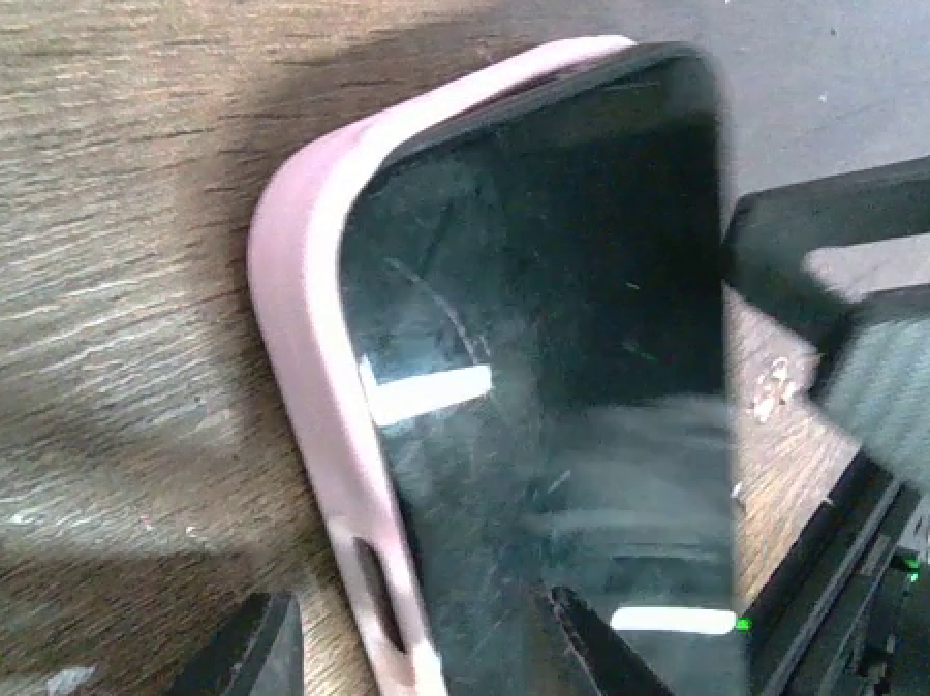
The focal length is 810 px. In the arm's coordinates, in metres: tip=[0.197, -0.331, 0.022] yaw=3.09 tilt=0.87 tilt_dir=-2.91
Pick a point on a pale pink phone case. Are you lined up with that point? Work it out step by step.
Pale pink phone case: pixel (308, 197)
Where the gripper would land if lowered straight down: (412, 638)
Gap right in the image ~ -0.013 m
Gap up in the image ~ 0.051 m
Image right, in the arm's axes = (cos(yaw), sin(yaw)) = (cos(3.09), sin(3.09)) = (-0.999, 0.052)
Image up, in the arm's axes = (-sin(yaw), cos(yaw)) = (-0.052, -0.999)
Move = gap right * image right + gap up * image up = -0.013 * (-0.999, 0.052) + 0.051 * (-0.052, -0.999) = (0.010, -0.052) m
Goal = tip + move = (0.197, -0.331) + (0.010, -0.052) = (0.207, -0.383) m
Distance to move = sqrt(0.010**2 + (-0.052)**2) = 0.053 m
Lined up (within 0.02 m)? 0.053 >= 0.02, so no
